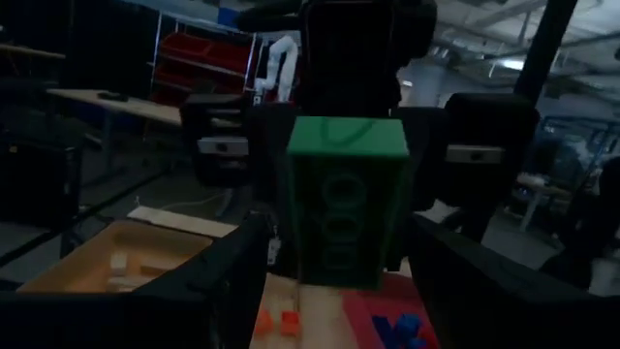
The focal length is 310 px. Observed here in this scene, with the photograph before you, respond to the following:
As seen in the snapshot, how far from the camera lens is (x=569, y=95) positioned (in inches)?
160.61

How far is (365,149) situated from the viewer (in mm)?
83

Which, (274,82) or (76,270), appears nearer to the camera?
(76,270)

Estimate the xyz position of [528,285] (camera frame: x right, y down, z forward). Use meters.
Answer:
(0.042, 0.021, 0.061)

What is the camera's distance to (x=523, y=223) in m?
4.236

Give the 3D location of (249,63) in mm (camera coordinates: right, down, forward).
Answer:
(-665, -1205, 3313)

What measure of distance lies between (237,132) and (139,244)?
21.43 inches

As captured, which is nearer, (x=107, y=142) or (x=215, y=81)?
(x=107, y=142)

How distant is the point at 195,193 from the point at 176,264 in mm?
2606

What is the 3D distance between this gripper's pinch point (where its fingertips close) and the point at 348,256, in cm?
0.9

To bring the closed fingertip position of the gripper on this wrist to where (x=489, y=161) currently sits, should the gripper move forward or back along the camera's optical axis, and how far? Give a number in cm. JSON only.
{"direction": "forward", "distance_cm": 6.0}

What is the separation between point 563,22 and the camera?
0.561m

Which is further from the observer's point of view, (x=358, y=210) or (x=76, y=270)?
(x=76, y=270)

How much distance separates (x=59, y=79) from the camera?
304.0cm

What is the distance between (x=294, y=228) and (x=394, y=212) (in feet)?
0.108

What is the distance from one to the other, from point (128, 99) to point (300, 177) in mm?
3212

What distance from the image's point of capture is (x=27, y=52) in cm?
272.9

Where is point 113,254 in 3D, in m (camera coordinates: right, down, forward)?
(-0.362, 0.141, 0.567)

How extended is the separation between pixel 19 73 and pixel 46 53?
27.6 cm

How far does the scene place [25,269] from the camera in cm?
159.3

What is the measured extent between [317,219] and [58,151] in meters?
2.432

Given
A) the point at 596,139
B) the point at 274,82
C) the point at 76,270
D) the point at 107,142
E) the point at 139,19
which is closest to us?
the point at 76,270

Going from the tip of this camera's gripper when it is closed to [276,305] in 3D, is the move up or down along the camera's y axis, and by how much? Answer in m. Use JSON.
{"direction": "down", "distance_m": 0.216}

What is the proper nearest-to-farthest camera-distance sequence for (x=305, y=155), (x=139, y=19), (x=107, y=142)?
(x=305, y=155) → (x=107, y=142) → (x=139, y=19)

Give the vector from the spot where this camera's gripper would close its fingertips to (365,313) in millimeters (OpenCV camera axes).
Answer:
(79, 207, 409)

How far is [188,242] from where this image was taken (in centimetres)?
61.8

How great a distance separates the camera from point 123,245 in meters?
0.600
